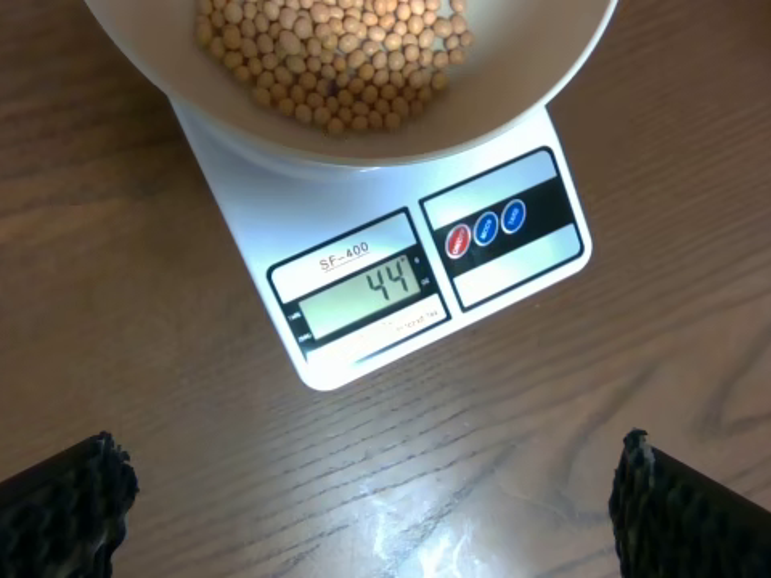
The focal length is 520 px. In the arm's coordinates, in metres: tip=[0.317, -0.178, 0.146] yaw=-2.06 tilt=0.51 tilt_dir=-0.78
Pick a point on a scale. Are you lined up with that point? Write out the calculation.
Scale: pixel (392, 251)
Spot straight below the gripper: (324, 373)
Offset right in the image ~ 0.029 m
Offset up in the image ~ 0.055 m
Image right, in the arm's axes = (cos(yaw), sin(yaw)) = (cos(-2.06), sin(-2.06)) = (-0.470, -0.883)
Image up, in the arm's axes = (-sin(yaw), cos(yaw)) = (0.883, -0.470)
Move = offset right * image right + offset up * image up = 0.029 * (-0.470, -0.883) + 0.055 * (0.883, -0.470) = (0.035, -0.051) m
Target = tip + move = (0.317, -0.178) + (0.035, -0.051) = (0.352, -0.229) m
Length of the move = sqrt(0.035**2 + (-0.051)**2) = 0.062 m
Lined up (within 0.02 m)? 0.062 >= 0.02, so no
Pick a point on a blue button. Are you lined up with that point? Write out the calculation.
Blue button: pixel (513, 215)
Spot straight below the gripper: (324, 373)
Offset right in the image ~ 0.085 m
Offset up in the image ~ 0.072 m
Image right, in the arm's axes = (cos(yaw), sin(yaw)) = (cos(-2.06), sin(-2.06)) = (-0.470, -0.883)
Image up, in the arm's axes = (-sin(yaw), cos(yaw)) = (0.883, -0.470)
Move = offset right * image right + offset up * image up = 0.085 * (-0.470, -0.883) + 0.072 * (0.883, -0.470) = (0.024, -0.109) m
Target = tip + move = (0.317, -0.178) + (0.024, -0.109) = (0.341, -0.287) m
Length of the move = sqrt(0.024**2 + (-0.109)**2) = 0.112 m
Lined up (within 0.02 m)? 0.112 >= 0.02, so no
